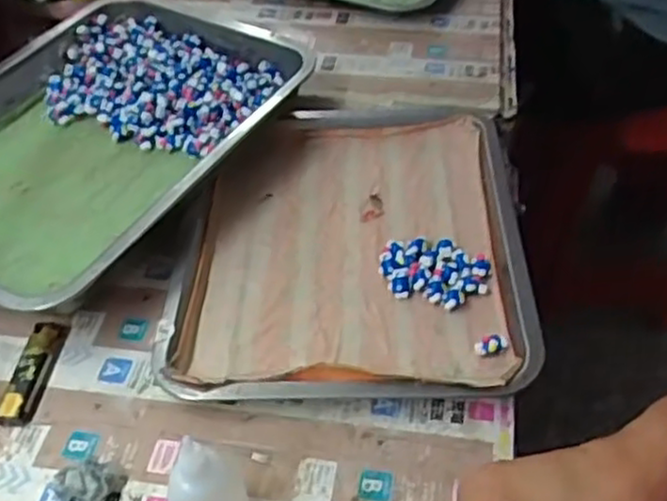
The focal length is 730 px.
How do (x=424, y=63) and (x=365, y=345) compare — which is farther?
(x=424, y=63)

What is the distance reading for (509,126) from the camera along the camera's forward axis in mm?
656

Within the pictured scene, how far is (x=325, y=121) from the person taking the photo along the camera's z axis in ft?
2.151

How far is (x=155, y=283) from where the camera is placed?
0.563 meters

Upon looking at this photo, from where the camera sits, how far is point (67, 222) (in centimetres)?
59.2

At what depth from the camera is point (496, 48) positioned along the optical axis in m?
0.716

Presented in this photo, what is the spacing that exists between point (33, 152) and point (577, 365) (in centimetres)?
86.2

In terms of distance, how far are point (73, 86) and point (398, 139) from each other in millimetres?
299

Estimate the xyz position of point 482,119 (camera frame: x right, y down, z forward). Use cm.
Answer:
(13.1, -11.6, 64.3)

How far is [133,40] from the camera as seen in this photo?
68.5 cm

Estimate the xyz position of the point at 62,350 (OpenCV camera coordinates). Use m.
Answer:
(-0.192, 0.071, 0.523)

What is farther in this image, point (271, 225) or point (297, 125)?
point (297, 125)

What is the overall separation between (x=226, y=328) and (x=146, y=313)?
6.0cm

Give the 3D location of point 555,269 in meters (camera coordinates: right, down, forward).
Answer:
(0.389, 0.034, 1.268)

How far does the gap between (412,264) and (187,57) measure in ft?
0.960

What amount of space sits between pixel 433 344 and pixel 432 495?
0.358 feet

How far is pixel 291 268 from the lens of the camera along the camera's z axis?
1.861 feet

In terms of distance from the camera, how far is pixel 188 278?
546mm

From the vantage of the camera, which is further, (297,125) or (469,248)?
(297,125)

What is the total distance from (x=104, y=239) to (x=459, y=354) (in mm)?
289

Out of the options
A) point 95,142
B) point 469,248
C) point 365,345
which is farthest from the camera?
point 95,142

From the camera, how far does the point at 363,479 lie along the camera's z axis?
1.457ft

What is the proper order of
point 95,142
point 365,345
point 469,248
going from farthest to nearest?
point 95,142
point 469,248
point 365,345
